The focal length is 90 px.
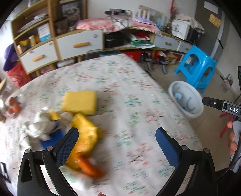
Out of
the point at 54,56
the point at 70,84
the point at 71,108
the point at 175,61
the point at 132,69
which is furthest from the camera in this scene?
the point at 175,61

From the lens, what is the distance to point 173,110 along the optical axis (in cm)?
24.2

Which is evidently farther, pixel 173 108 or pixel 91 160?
pixel 173 108

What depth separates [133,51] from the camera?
87.0 cm

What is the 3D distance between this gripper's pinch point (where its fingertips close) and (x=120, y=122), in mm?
84

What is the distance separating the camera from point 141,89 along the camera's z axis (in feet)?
0.92

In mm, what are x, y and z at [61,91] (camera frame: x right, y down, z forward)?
(-178, -32, 255)

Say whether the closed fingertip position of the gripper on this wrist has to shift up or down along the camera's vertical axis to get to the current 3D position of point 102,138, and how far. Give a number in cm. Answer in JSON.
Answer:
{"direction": "down", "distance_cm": 4.5}

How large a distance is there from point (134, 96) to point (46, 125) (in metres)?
0.23

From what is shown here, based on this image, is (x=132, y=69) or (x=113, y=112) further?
(x=132, y=69)

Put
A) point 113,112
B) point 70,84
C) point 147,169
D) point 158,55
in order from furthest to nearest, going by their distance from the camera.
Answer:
1. point 158,55
2. point 70,84
3. point 113,112
4. point 147,169

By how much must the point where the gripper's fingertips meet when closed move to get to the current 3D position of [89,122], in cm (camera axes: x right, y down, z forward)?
(-5.7, 0.9, 4.8)

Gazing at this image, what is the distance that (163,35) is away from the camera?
732 mm

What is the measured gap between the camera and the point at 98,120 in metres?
0.21

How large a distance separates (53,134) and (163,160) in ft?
0.83

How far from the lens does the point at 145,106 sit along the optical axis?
244mm

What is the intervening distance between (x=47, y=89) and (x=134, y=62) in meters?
0.37

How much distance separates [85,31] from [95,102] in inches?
24.56

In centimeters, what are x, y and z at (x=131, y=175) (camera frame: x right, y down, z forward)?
(2.7, 15.0, 14.1)

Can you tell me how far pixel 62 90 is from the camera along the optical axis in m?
0.26

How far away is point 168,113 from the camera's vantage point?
233 mm

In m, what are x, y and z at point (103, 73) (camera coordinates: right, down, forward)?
(-0.050, -0.099, 0.315)

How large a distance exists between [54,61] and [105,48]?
456 mm

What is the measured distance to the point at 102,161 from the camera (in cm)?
15.6

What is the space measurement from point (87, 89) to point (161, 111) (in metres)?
0.22

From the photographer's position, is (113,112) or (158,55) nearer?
(113,112)

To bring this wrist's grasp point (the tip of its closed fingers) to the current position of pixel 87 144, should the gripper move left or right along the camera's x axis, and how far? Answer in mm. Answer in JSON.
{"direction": "left", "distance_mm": 59}
